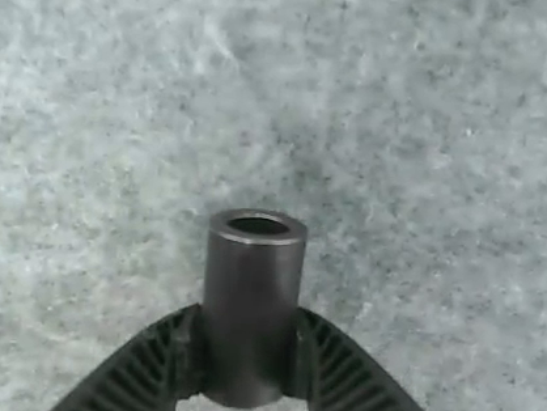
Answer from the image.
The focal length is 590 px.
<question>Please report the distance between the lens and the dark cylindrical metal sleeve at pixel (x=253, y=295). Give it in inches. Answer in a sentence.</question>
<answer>In camera coordinates, the dark cylindrical metal sleeve at pixel (x=253, y=295) has a depth of 4.4 inches.</answer>
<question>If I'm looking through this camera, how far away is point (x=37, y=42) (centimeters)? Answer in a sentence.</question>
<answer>The estimated depth of point (x=37, y=42) from the camera is 13.4 centimeters.</answer>
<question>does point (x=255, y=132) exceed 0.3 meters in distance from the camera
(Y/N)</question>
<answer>N</answer>
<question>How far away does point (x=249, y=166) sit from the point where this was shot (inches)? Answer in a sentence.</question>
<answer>Measured from the camera, point (x=249, y=166) is 5.4 inches away.</answer>
